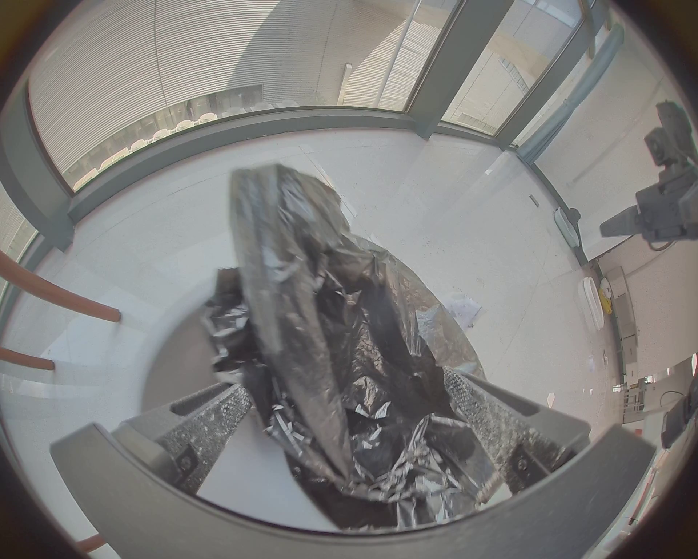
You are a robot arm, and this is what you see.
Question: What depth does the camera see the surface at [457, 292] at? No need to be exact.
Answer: 48 centimeters

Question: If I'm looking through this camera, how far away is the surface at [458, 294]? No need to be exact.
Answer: 47 centimeters

